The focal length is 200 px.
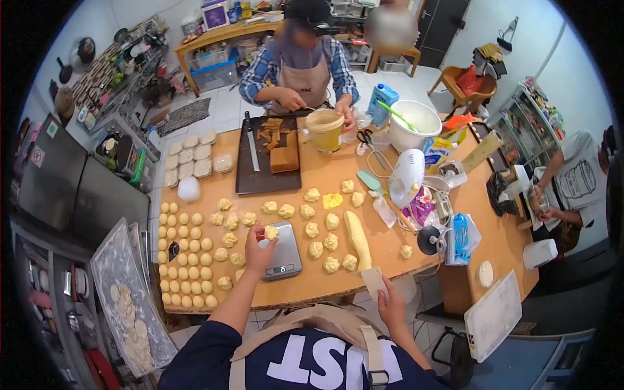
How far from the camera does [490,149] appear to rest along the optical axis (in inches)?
20.18

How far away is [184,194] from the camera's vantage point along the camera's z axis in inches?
24.37

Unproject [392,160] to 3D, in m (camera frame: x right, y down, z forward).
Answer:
(0.305, -0.171, 0.756)

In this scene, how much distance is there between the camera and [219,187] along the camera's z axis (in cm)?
68.4

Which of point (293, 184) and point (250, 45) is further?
point (250, 45)

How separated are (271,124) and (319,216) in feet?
1.444

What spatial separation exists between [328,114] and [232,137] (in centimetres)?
41.8

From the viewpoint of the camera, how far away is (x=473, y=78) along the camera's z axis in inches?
57.13

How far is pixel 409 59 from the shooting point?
2.200 meters

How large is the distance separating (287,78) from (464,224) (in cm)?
92.6

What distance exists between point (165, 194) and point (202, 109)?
162.7 centimetres

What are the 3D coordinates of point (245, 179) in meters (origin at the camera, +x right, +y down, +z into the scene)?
(-0.262, -0.083, 0.700)

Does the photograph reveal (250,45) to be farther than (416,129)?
Yes

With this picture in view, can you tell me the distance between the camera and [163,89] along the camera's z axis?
172.7cm

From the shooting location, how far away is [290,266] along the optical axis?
58.6 cm

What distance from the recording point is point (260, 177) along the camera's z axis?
70.3 centimetres

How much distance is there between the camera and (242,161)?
2.384 ft

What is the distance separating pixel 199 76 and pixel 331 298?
2587 millimetres

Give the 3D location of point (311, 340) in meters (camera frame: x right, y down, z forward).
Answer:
(-0.008, 0.201, 0.242)

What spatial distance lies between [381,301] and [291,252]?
304 mm
